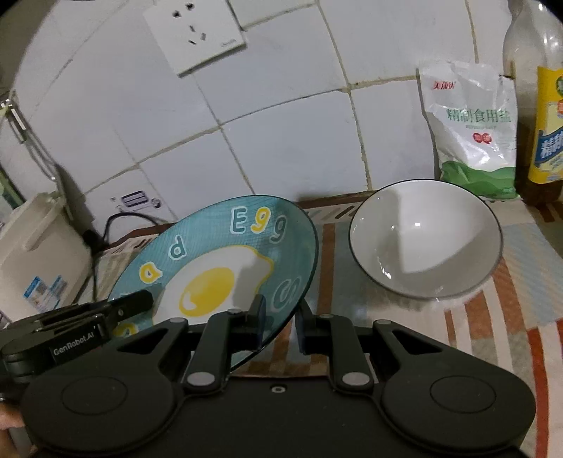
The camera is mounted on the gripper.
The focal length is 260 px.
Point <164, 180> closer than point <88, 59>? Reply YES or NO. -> NO
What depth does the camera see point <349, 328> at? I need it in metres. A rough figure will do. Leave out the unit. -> 0.09
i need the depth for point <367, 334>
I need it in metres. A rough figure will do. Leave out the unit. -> 0.09
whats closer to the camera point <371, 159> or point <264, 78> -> point <264, 78>
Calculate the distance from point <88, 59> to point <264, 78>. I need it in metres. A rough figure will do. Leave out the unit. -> 0.25
